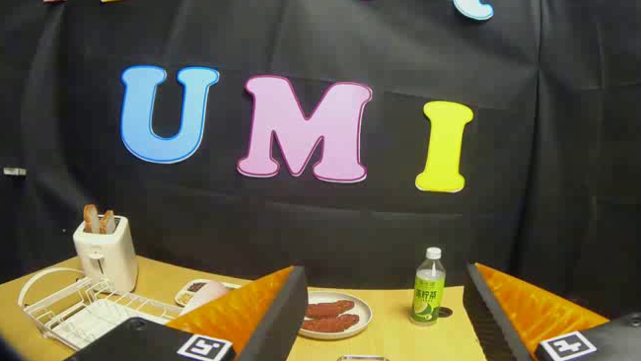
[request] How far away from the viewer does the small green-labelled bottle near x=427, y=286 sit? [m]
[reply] 0.586 meters
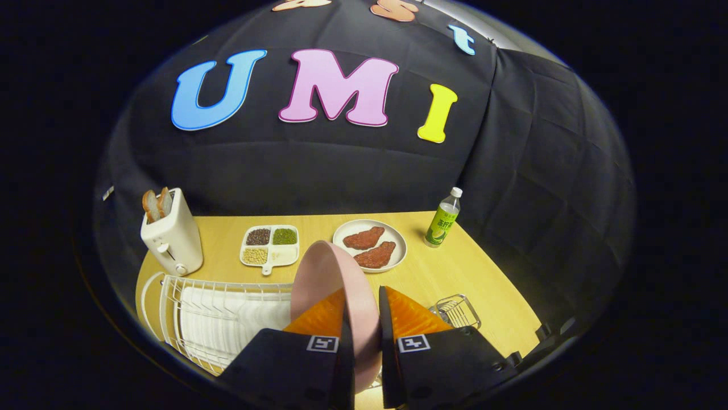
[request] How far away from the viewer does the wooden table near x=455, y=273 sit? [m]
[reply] 0.465 meters
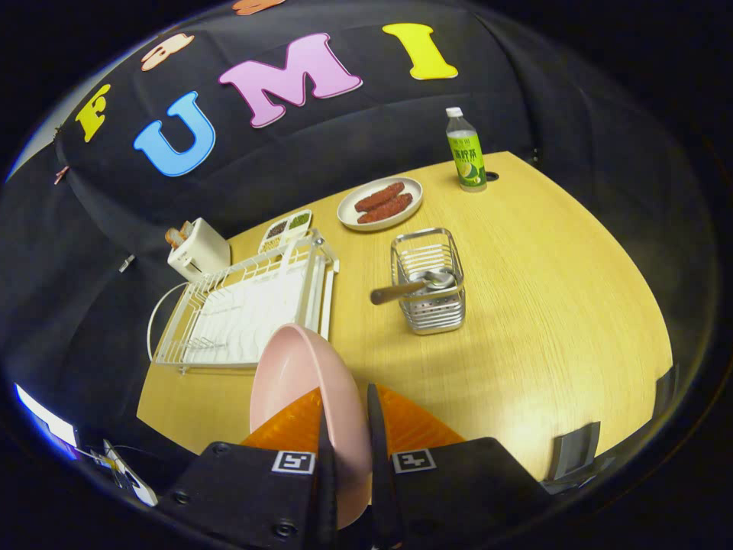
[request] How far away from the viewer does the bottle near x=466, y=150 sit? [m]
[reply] 0.402 meters
